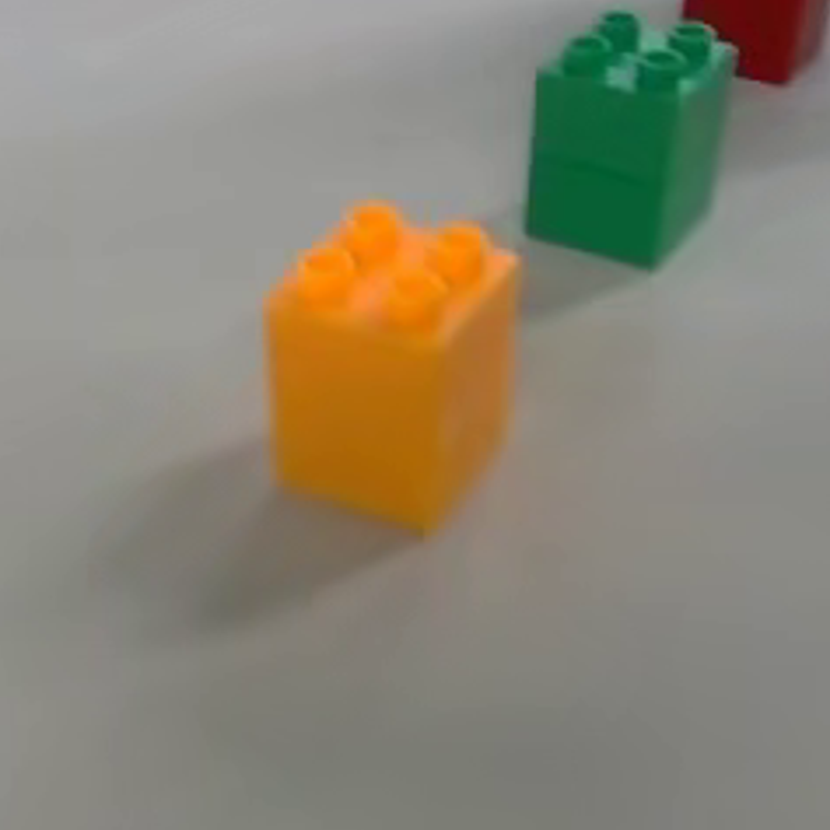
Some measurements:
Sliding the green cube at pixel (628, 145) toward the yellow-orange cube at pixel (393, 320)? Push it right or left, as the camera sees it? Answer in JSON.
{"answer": "left"}
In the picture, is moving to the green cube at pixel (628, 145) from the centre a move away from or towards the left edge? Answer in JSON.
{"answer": "away from"}
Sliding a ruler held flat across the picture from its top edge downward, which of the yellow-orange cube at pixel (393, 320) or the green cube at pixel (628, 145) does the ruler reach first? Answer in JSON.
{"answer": "the green cube"}
